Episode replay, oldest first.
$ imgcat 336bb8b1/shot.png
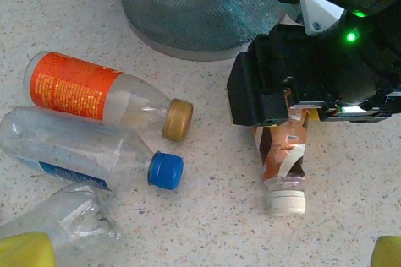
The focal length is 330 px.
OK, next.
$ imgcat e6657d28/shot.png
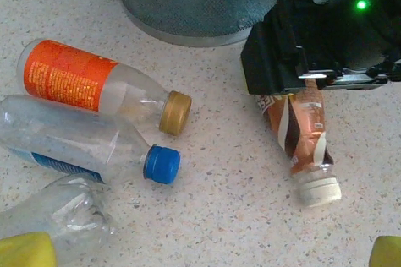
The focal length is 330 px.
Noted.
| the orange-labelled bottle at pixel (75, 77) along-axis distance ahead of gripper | 20.8 cm |
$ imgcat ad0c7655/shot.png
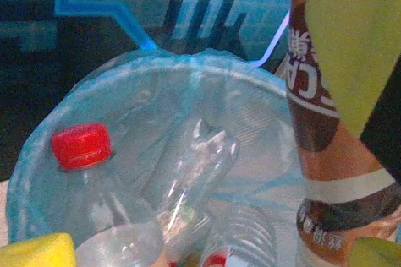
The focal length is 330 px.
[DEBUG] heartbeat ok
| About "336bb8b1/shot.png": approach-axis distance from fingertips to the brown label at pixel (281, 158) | 17.2 cm |
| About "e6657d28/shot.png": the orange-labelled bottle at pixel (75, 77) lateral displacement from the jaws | left 12.0 cm |
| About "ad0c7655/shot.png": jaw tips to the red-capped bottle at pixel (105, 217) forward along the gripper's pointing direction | 7.1 cm |
